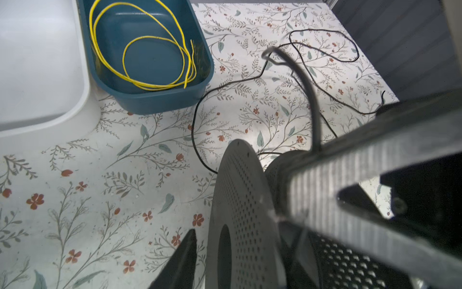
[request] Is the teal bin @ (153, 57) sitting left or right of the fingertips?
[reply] left
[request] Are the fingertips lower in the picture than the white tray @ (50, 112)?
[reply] yes
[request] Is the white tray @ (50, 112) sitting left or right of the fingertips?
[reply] left
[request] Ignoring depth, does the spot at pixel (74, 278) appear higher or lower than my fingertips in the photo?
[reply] lower
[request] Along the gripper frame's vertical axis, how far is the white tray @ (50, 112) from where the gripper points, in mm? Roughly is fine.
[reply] up 22
